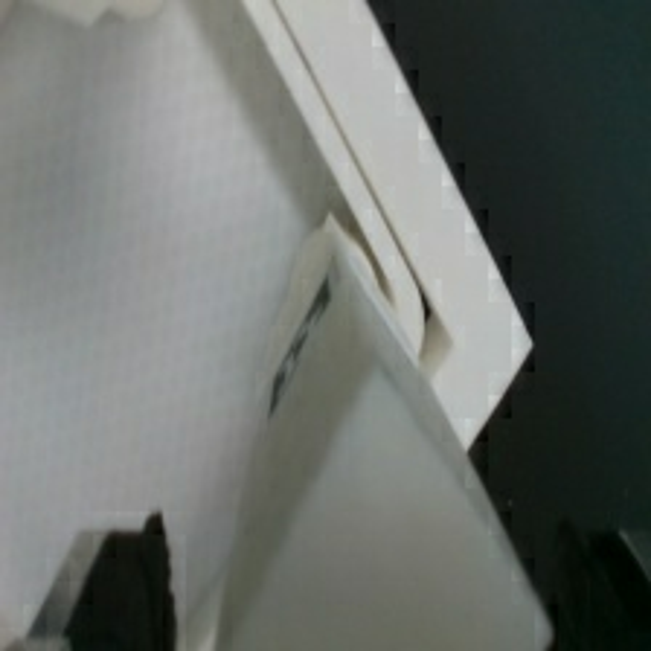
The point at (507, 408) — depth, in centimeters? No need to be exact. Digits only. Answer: 19
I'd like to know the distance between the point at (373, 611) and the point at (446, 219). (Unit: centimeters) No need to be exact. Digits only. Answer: 11
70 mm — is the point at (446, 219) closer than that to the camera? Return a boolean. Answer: False
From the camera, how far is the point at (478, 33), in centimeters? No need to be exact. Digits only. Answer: 17
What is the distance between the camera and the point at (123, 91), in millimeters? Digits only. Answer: 168
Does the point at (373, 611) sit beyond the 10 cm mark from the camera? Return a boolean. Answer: False
